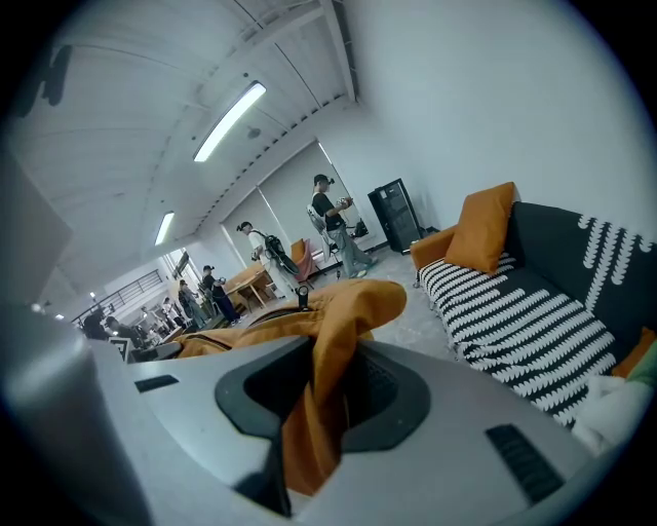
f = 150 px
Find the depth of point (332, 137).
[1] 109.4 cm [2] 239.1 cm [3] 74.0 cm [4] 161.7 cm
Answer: [2] 239.1 cm
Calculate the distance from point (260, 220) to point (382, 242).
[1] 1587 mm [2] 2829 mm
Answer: [2] 2829 mm
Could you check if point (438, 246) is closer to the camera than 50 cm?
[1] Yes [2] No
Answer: [2] No
